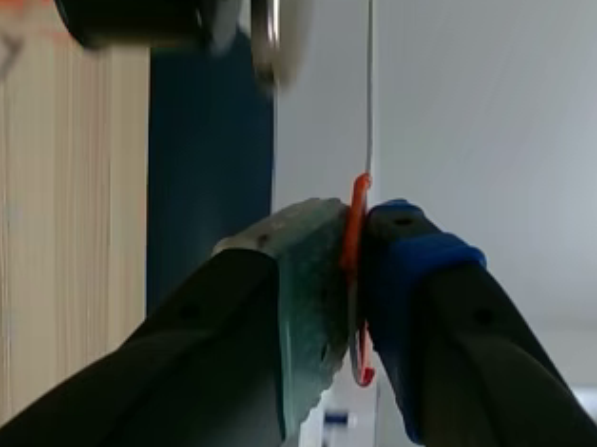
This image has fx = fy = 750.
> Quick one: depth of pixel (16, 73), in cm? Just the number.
36.6
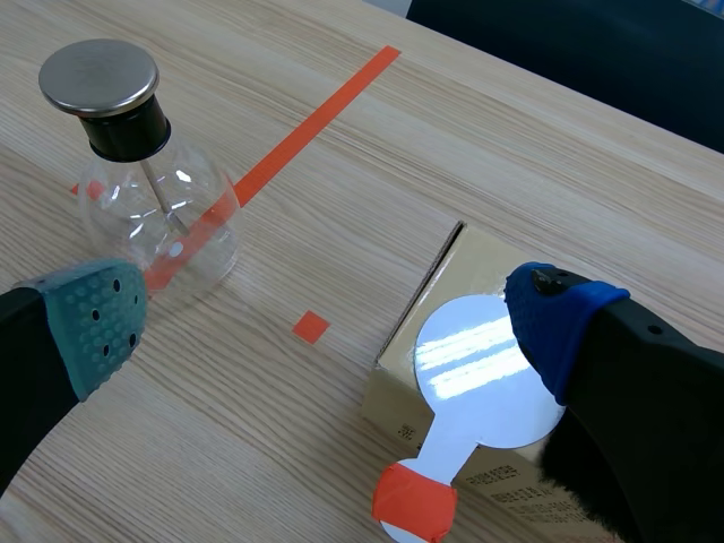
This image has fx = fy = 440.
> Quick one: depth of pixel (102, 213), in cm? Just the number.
25.3
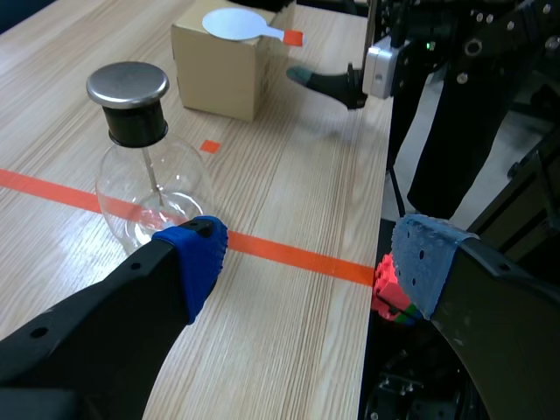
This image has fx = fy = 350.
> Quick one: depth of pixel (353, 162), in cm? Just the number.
40.3
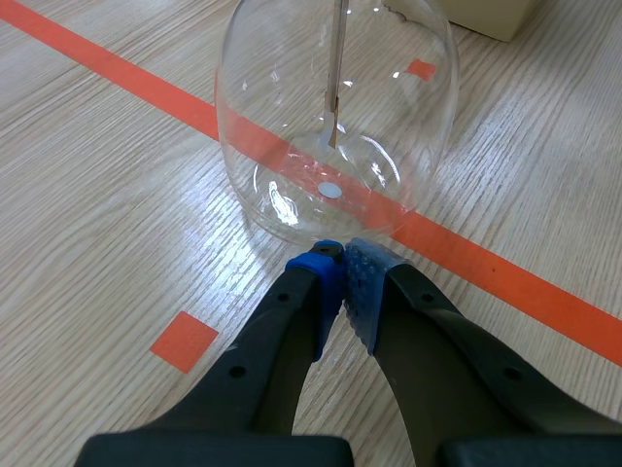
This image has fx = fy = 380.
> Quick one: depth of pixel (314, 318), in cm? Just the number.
10.2
